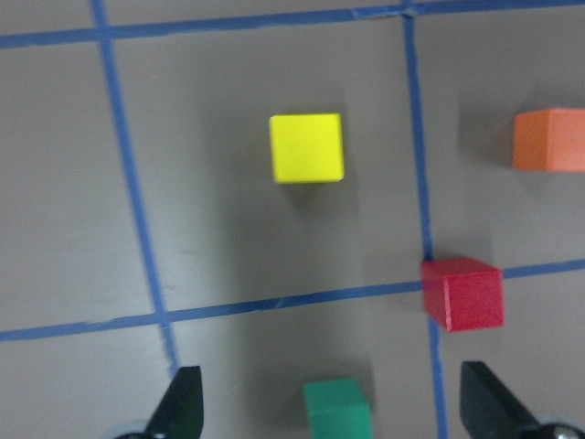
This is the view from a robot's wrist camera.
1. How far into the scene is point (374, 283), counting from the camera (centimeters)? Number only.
37.9
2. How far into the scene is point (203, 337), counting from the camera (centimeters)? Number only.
37.3
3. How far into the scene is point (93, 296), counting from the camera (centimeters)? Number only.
36.0
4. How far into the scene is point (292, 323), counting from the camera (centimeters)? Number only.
37.8
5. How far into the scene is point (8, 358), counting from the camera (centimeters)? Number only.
36.2
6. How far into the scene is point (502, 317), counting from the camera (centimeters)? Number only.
34.0
